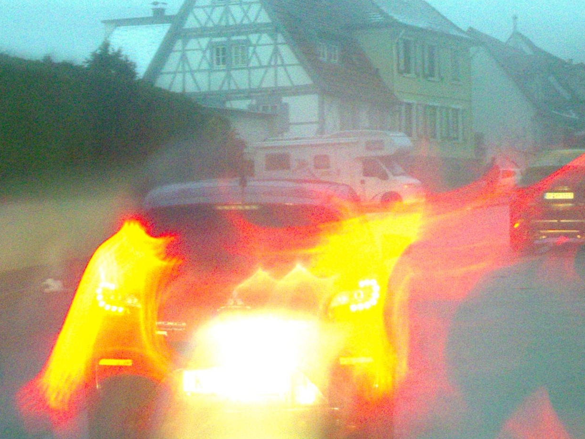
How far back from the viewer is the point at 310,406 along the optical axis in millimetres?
7704

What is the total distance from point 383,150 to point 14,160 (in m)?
34.4

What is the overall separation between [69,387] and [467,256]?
1.99m

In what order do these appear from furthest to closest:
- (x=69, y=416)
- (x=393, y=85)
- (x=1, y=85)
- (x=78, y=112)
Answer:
(x=393, y=85), (x=78, y=112), (x=1, y=85), (x=69, y=416)

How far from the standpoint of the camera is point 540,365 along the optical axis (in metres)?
12.8

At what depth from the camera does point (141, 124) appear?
28.8m

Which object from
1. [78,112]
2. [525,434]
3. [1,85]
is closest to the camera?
[525,434]

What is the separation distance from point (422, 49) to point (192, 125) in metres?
41.7

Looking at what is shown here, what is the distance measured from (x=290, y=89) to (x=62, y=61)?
39.8 metres

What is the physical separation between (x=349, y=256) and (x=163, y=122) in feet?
76.2

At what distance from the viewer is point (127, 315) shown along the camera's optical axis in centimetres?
780

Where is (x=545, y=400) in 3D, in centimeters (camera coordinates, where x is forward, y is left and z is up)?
(1105, -171, -121)

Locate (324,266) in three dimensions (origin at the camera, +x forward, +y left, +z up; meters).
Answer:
(7.83, -0.16, -0.22)

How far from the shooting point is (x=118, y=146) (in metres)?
27.6

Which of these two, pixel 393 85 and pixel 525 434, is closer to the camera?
pixel 525 434

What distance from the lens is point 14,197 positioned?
2385 centimetres

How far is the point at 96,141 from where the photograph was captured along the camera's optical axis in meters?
26.7

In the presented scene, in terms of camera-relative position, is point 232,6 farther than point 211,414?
Yes

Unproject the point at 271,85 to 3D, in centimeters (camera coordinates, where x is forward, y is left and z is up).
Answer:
(6463, 86, 532)

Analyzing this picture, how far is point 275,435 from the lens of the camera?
7688 mm

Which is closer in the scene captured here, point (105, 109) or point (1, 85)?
point (1, 85)

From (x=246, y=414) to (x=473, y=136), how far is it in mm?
71047

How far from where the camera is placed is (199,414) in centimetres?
768
